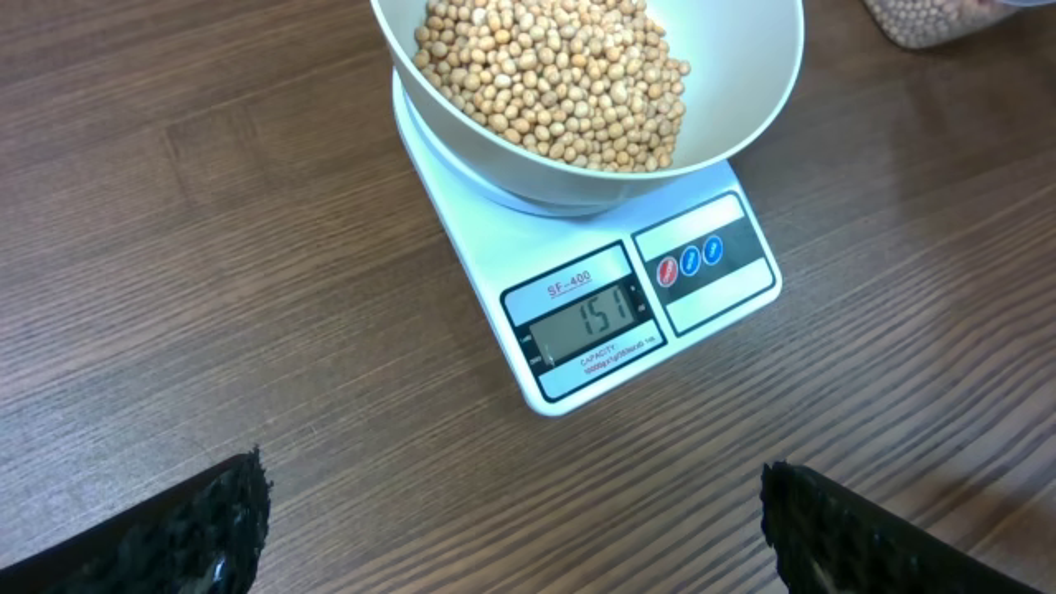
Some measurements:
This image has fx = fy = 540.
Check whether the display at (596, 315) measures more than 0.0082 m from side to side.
yep
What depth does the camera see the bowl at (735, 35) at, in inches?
9.3
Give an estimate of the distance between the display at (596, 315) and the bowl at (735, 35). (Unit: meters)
0.140
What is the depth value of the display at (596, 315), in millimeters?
252
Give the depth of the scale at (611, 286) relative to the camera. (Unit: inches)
10.0
